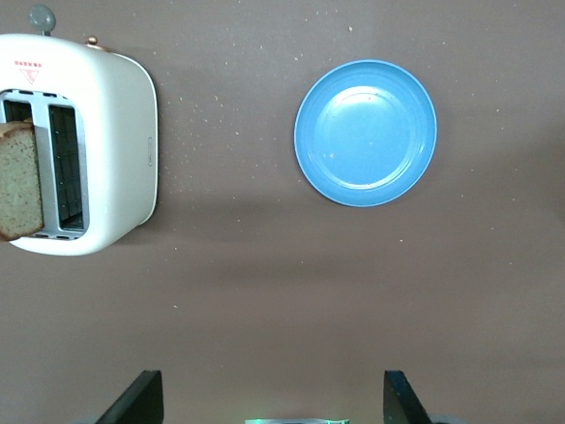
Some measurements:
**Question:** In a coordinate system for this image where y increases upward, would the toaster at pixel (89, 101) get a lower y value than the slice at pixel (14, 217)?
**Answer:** no

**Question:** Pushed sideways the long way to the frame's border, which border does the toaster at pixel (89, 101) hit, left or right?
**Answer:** right

